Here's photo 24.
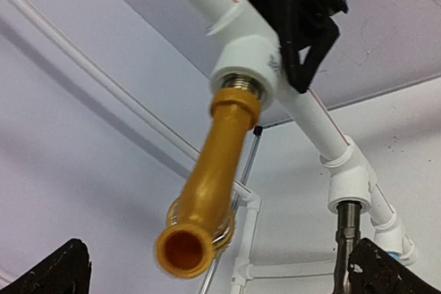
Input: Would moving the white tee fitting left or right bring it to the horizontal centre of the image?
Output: left
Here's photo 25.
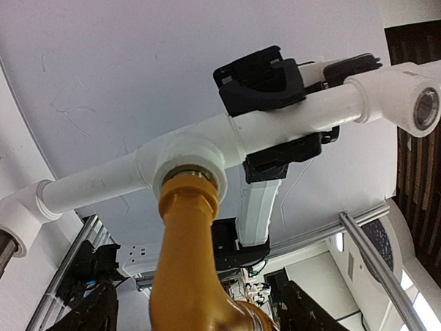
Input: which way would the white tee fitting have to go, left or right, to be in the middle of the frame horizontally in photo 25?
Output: right
